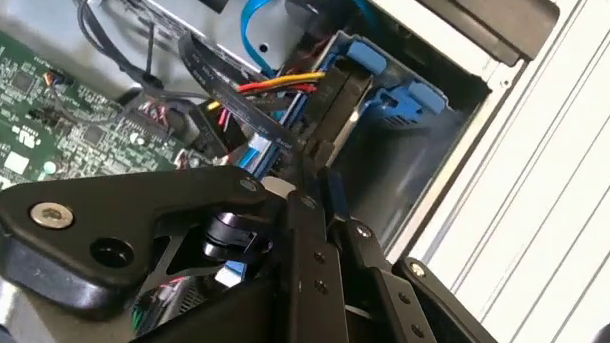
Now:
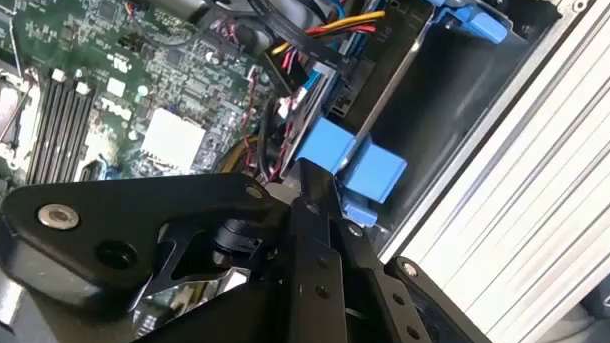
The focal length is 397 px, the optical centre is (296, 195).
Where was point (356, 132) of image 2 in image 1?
hidden
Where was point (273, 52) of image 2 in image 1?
[208, 108]
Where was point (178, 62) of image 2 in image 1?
[97, 141]
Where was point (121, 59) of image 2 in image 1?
[29, 133]
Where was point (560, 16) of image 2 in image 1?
[490, 91]
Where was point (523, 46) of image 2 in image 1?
[458, 122]
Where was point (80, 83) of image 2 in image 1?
out of view
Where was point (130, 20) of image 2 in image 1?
[48, 93]
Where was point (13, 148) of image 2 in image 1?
out of view
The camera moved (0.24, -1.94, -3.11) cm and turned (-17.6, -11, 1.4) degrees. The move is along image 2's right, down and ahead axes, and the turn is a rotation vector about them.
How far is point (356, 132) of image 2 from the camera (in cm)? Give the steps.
Match in image 1: hidden, so can't triangulate
Depth ≈ 19.7 cm
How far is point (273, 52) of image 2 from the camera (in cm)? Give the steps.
Match in image 1: (208, 108)
Lens distortion: small
With the camera's turn undone = (208, 108) rotated by (17.6, 11, -1.4) degrees = (276, -28)
Shift in y = -28 - 52 = -80 px
Pixels from centre = -28 - 195 = -223 px
Depth = (focal length · move down - pixels from centre · move ahead) / shift = (397 · (-1.94) - (-223) · (-3.11)) / (-80) = (-770.18 - 693.53) / (-80) = -1463.71 / (-80) = 18.3 cm
